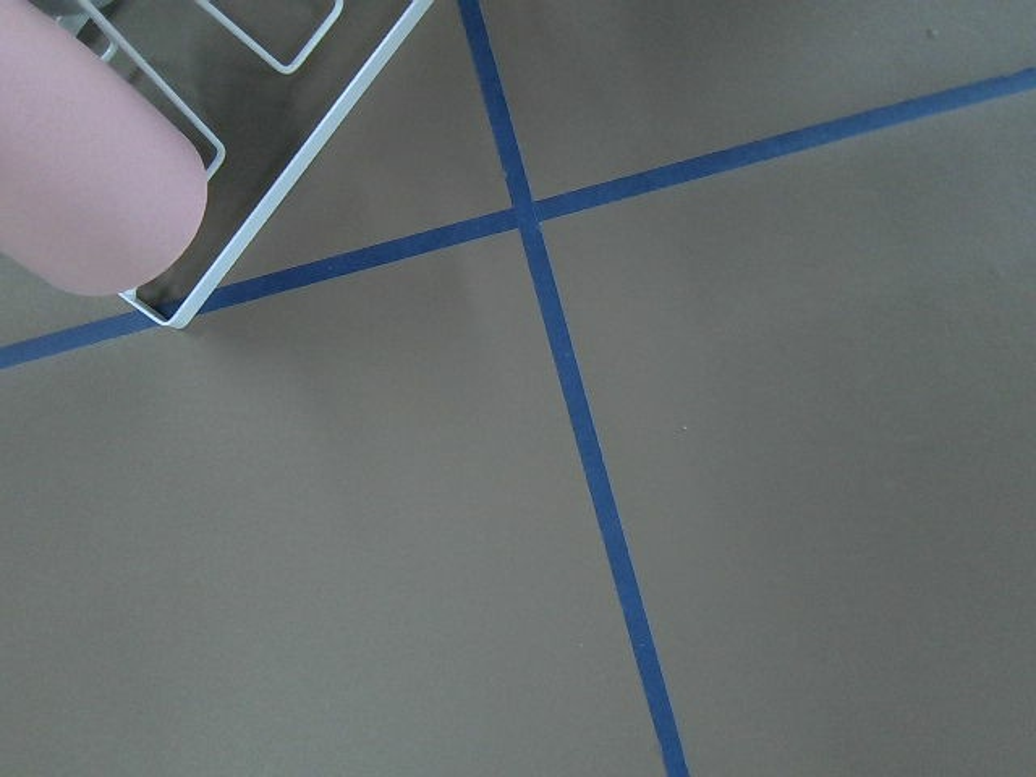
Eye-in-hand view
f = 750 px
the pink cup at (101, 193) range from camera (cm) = 26.1
